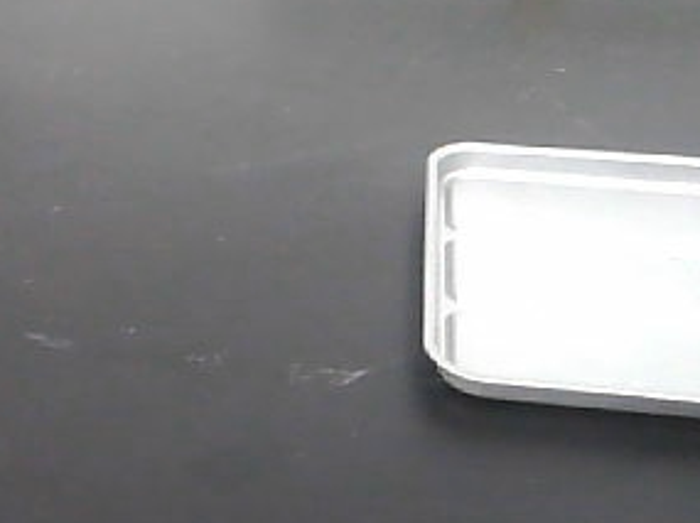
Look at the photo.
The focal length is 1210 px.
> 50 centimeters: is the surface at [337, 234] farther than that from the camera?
nope
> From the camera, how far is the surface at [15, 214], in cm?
Roughly 42.6 centimeters.
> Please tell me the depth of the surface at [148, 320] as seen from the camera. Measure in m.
It's about 0.377 meters away.
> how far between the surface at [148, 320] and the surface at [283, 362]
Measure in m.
That's roughly 0.047 meters.
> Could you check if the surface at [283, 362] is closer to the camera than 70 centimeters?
yep
